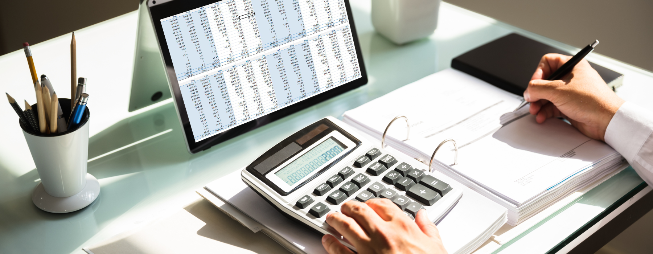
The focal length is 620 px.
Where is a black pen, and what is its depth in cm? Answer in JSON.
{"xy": [568, 66], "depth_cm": 77.8}
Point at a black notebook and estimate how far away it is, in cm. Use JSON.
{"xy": [515, 63], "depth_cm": 88.4}
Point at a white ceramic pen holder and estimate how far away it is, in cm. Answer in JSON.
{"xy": [62, 166], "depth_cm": 61.5}
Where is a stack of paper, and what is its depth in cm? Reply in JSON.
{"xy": [488, 142], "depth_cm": 72.6}
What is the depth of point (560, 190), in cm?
65.4
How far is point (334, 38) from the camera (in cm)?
82.2
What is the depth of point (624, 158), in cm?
71.5
